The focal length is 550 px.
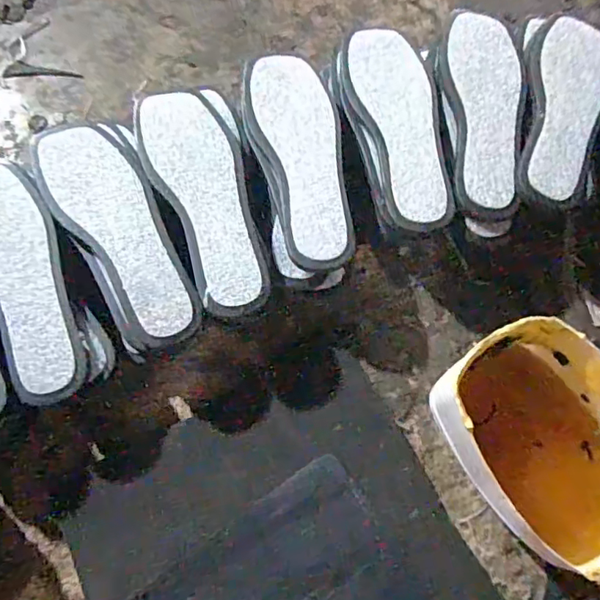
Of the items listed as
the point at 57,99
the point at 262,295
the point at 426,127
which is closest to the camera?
the point at 262,295

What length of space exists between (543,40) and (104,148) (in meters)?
0.458

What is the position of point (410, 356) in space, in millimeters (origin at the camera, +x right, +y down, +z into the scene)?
(111, 56, 548)

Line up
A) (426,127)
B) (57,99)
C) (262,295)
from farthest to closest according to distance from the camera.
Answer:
(57,99)
(426,127)
(262,295)

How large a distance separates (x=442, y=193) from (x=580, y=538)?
1.070 ft

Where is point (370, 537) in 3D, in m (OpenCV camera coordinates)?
(0.065, 0.220, 0.506)

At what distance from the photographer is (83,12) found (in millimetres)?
692

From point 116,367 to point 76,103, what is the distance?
1.144ft

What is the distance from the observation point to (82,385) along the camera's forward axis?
0.465m

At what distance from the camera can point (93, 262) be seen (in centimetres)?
49.0

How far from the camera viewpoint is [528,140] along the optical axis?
1.726ft

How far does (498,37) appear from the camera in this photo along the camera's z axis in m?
0.563

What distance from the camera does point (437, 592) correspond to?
1.610 feet

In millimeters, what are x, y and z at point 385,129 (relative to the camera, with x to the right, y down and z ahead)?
(83, -166, 532)

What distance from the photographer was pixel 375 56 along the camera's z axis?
559 millimetres

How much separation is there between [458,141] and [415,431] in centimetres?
28.5

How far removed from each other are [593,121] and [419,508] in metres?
0.411

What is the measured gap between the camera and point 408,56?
559mm

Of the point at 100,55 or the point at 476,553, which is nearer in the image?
the point at 476,553

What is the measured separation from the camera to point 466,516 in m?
0.506

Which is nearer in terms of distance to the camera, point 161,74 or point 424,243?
point 424,243

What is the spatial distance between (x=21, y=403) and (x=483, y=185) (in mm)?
450
